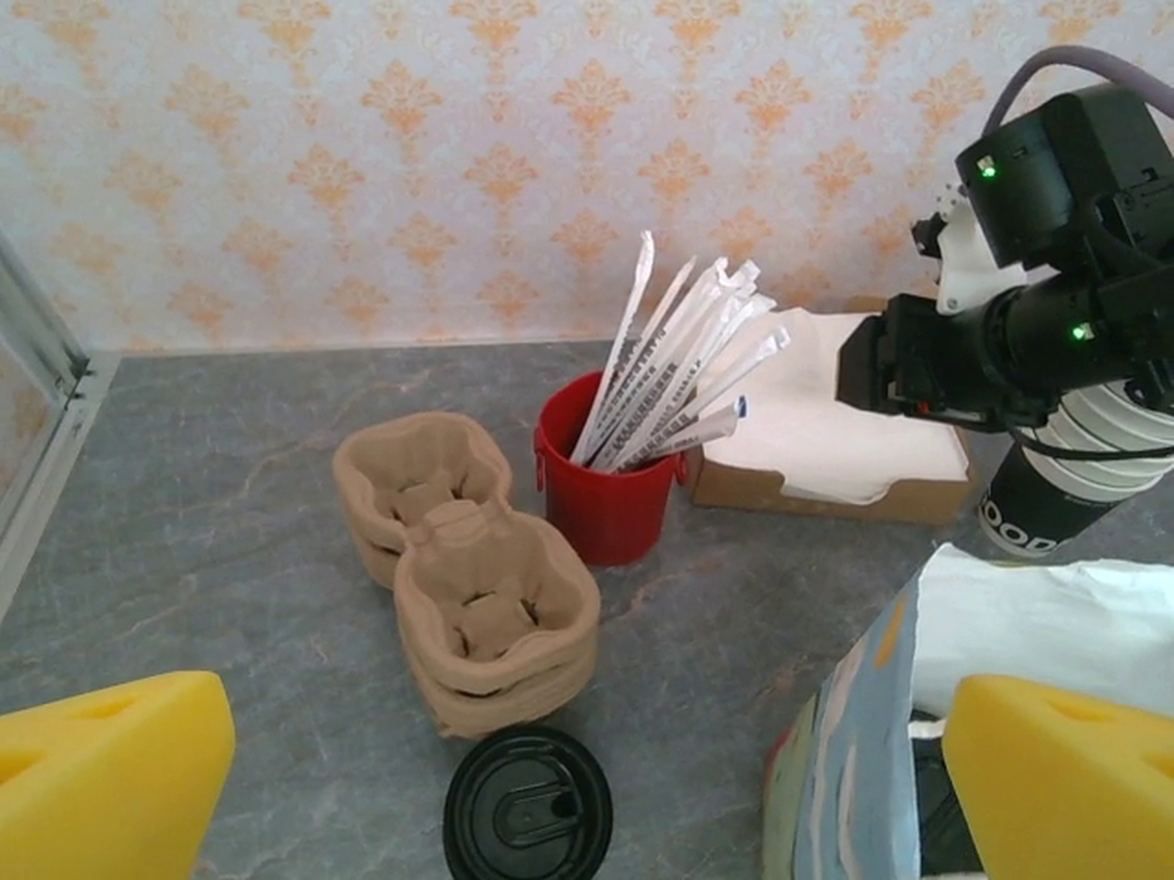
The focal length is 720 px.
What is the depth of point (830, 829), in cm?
26.2
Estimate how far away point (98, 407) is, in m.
0.631
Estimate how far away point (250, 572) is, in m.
0.533
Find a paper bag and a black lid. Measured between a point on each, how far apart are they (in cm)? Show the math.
Paper bag: at (848, 743), depth ≈ 26.6 cm
Black lid: at (529, 811), depth ≈ 39.5 cm
Offset across the image ≈ 15.7 cm
Depth offset = 39.5 - 26.6 = 12.9 cm
Total distance = √(offset across the image² + depth offset²) = √(15.7² + 12.9²) = 20.3 cm
